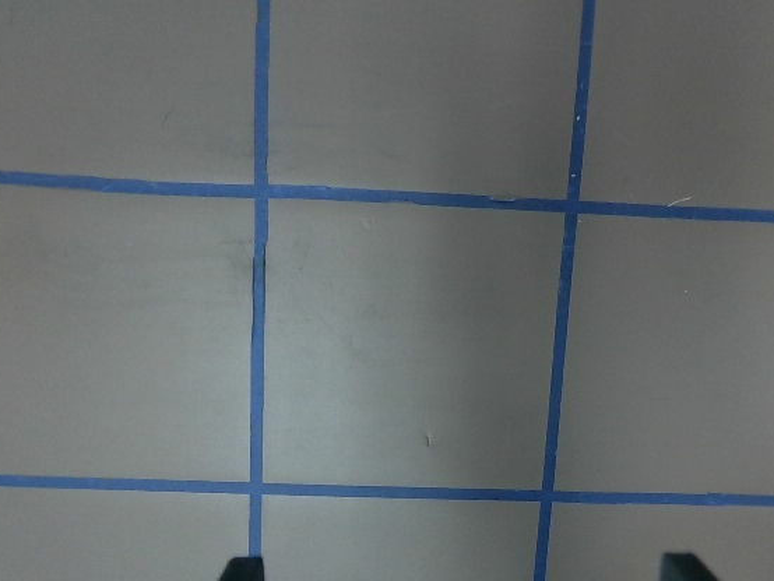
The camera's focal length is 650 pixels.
To be in line with the blue tape grid near (261, 192), the fingertips should slide 4.9 in left.
In the wrist view, the vertical jog that puts the tool tip in line with the blue tape grid near (261, 192) is 5.2 in up.
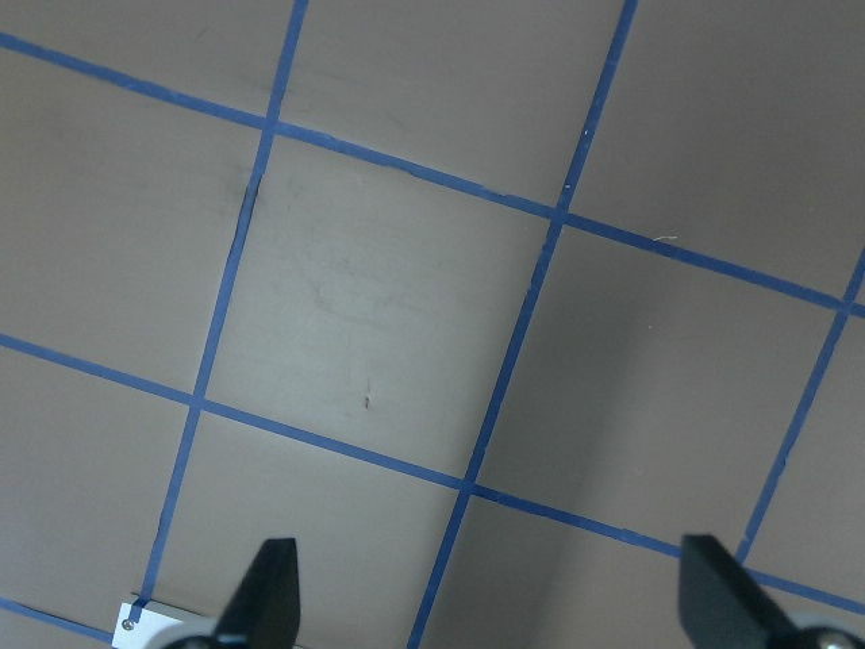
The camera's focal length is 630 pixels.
To be in line with the blue tape grid near (272, 127), the fingertips should slide 5.6 in left.
In the wrist view, the vertical jog that puts the tool tip in line with the blue tape grid near (272, 127) is 7.1 in up.
